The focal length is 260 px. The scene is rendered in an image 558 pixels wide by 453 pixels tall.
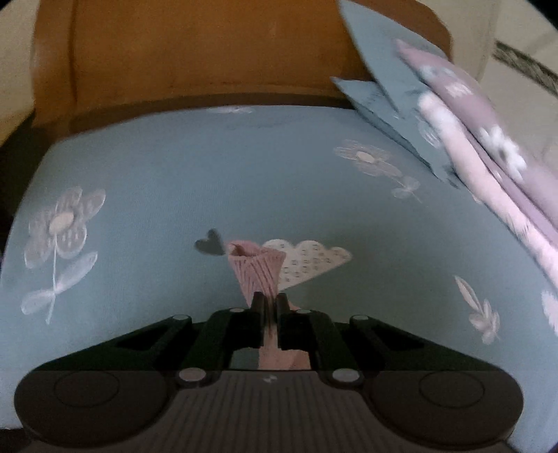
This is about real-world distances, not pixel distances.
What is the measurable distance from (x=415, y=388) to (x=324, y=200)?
1.269ft

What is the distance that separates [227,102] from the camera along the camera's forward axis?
625 millimetres

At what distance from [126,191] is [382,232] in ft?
1.380

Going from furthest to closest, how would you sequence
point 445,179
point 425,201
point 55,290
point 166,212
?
point 445,179, point 425,201, point 166,212, point 55,290

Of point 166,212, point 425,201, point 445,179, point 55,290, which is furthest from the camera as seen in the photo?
point 445,179

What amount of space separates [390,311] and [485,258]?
29.2 centimetres

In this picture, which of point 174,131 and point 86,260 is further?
point 174,131

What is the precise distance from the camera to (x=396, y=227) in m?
0.397

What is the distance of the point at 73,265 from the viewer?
27.2 cm

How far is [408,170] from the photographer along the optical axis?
1.814 ft

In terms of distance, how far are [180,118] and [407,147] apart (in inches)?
24.10

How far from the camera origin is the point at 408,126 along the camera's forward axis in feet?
1.938

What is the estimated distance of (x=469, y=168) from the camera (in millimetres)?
510

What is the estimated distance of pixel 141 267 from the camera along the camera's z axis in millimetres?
288

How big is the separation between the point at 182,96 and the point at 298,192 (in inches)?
16.52

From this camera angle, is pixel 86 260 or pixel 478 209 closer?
pixel 86 260

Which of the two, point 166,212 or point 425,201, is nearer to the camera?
point 166,212

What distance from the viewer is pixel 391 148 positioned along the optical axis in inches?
24.47

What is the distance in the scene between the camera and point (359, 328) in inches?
3.19

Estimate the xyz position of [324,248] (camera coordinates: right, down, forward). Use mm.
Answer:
(70, 9, 345)

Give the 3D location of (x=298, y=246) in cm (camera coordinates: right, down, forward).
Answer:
(3.5, 0.7, 34.0)

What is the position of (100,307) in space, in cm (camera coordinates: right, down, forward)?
(-19.6, 7.6, 24.3)

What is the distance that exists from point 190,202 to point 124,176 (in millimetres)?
155
